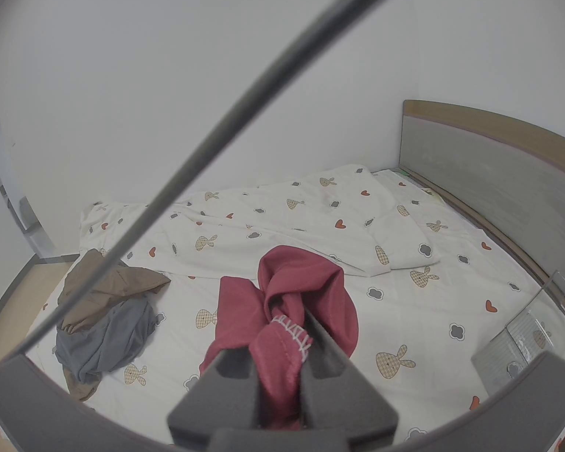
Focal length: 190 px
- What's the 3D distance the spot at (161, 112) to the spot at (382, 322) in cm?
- The distance from the spot at (161, 112) to the spot at (382, 322) is 118.6 centimeters.
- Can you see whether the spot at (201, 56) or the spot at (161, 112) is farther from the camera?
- Comparing the spot at (161, 112) and the spot at (201, 56), the more distant object is the spot at (161, 112).
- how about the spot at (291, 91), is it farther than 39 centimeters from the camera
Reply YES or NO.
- YES.
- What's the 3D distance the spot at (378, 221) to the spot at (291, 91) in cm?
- Measured point to point, the spot at (378, 221) and the spot at (291, 91) are 70.3 centimeters apart.
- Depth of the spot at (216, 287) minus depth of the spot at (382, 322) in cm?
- The extra depth of the spot at (216, 287) over the spot at (382, 322) is 16.3 centimeters.
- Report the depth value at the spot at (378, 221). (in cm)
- From the viewpoint of this photo, the spot at (378, 221) is 61.1 centimeters away.
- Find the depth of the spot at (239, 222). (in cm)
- Along the camera's viewing axis, the spot at (239, 222) is 73.6 centimeters out.
